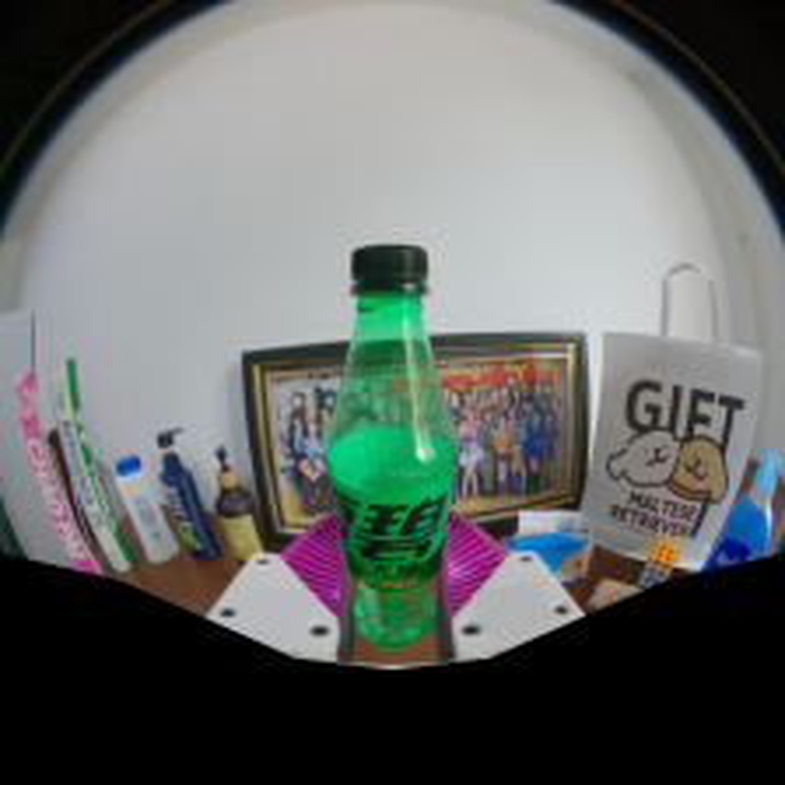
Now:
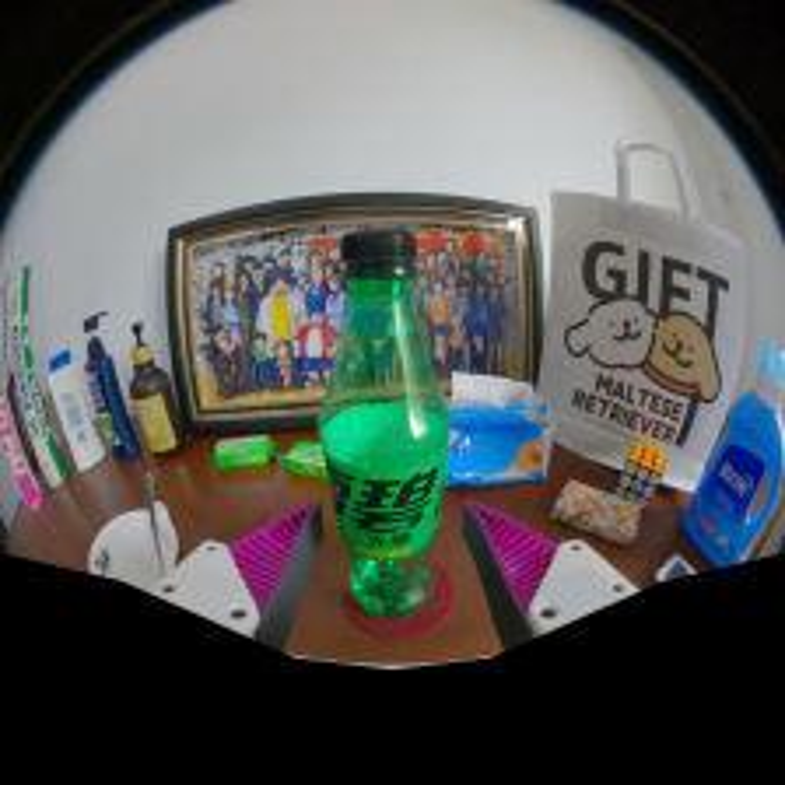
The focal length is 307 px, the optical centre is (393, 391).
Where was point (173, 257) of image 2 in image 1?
[250, 382]
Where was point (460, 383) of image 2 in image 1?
[525, 520]
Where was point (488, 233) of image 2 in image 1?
[544, 361]
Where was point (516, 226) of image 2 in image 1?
[568, 351]
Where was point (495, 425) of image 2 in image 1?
[549, 546]
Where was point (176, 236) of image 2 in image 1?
[252, 362]
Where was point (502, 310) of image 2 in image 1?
[555, 432]
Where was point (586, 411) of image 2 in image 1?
[620, 520]
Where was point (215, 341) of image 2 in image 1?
[299, 467]
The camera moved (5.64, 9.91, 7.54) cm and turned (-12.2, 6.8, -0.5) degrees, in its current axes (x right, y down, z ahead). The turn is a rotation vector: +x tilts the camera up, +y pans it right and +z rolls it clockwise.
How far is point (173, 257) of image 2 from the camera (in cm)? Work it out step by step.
Match in image 1: (250, 382)
Lens distortion: too large to triangulate
Depth ≈ 35.6 cm
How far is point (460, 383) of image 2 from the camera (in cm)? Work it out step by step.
Match in image 1: (525, 520)
Lens distortion: too large to triangulate
Depth ≈ 32.0 cm
